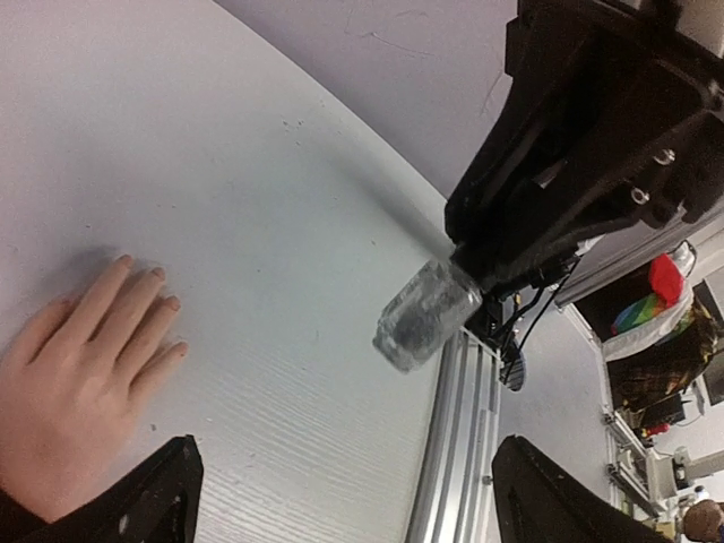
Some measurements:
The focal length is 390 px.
Q: Not the pixel distance, the real one: how far is point column 205, row 425 from point column 59, row 145? Tell me briefly.
A: Straight line: 248mm.
Q: Let me know the depth of point column 79, row 296. Tell me briefly.
A: I'd say 210mm.
Q: Find the depth of point column 148, row 25. Tell me briefly.
A: It's 374mm away.
